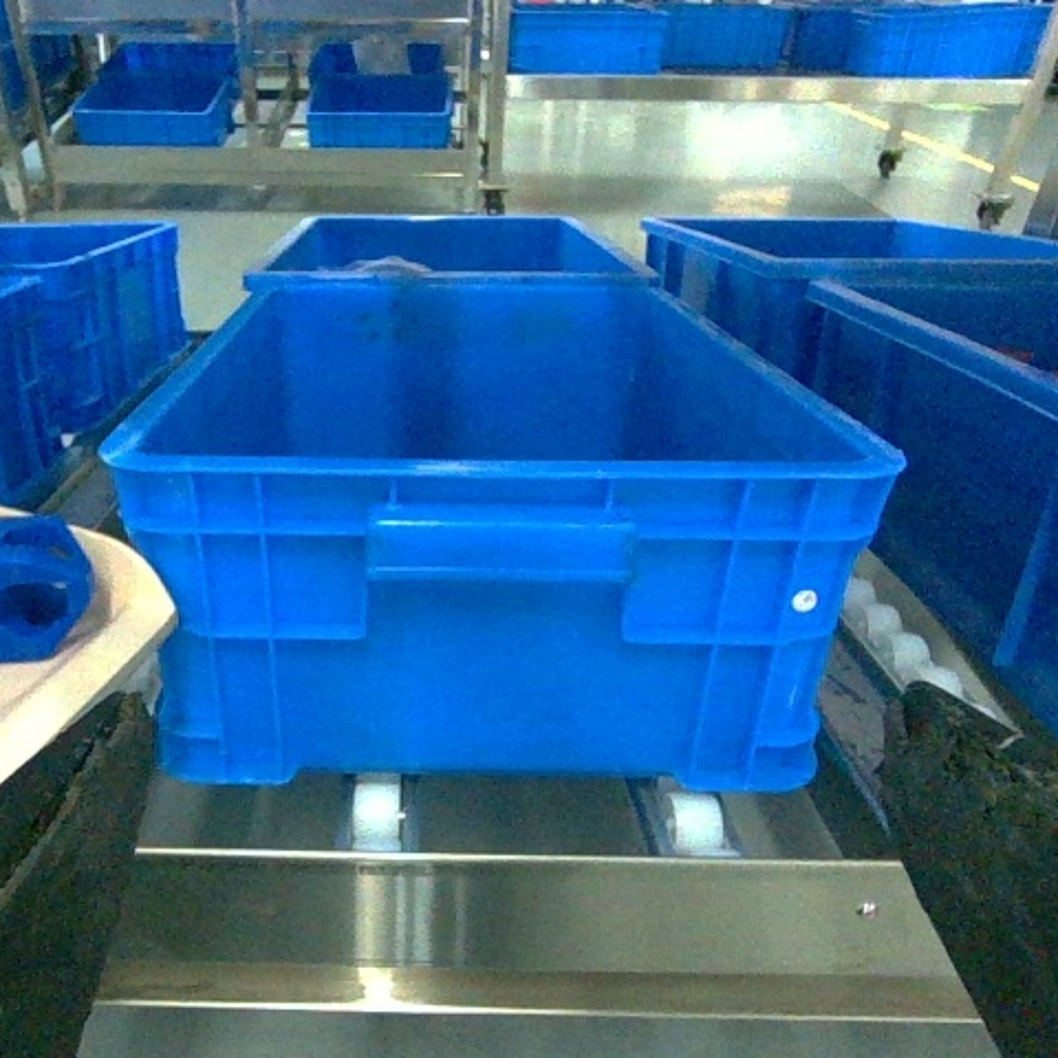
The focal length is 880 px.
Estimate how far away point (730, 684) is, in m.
0.379
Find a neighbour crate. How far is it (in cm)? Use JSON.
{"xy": [935, 380], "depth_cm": 56.0}
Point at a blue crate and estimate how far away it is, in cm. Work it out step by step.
Position in the image: (463, 527)
Edge pixels: (127, 529), (870, 539)
Apparent size = √((870 − 127)² + (539 − 529)²) = 743 px
Real size ≈ 29.6 cm
Distance from the camera = focal length × real size ÷ apparent size = 880 × 29.6 ÷ 743 = 35.1 cm
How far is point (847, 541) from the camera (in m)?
0.348
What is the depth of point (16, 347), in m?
0.704
